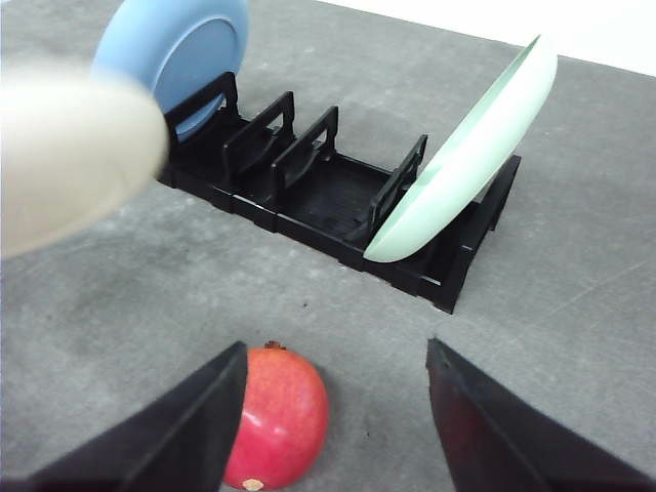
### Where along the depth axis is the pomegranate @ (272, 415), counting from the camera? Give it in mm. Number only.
249

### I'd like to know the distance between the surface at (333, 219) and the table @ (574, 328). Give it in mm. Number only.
219

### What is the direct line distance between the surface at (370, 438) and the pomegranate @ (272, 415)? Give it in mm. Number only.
91

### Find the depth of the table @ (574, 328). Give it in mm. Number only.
362

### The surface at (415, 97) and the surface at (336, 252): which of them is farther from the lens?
surface at (415, 97)

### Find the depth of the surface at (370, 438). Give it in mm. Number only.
309

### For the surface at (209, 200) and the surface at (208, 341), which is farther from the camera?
surface at (209, 200)

